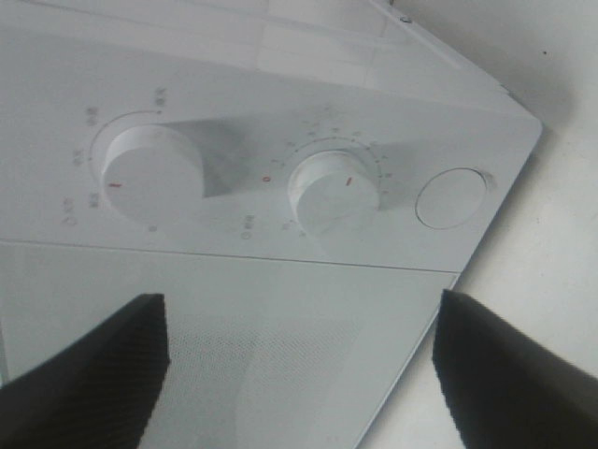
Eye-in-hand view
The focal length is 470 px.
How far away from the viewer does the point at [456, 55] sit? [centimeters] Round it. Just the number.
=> 27
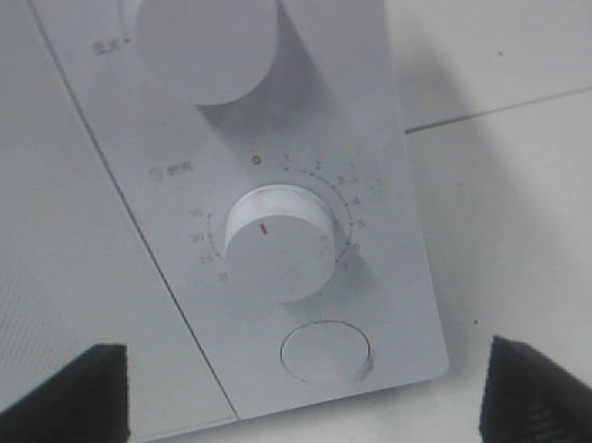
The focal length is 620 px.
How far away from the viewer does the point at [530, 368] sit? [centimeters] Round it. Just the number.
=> 10
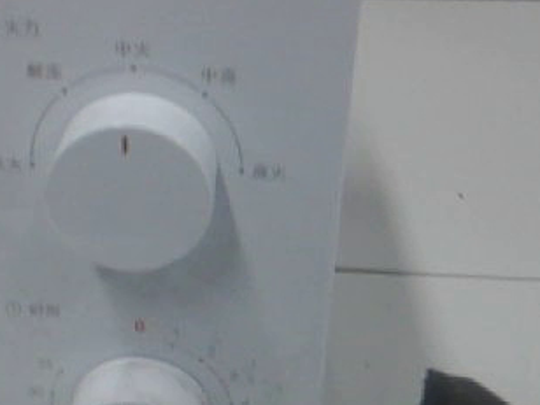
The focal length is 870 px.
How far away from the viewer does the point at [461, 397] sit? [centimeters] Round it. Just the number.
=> 11
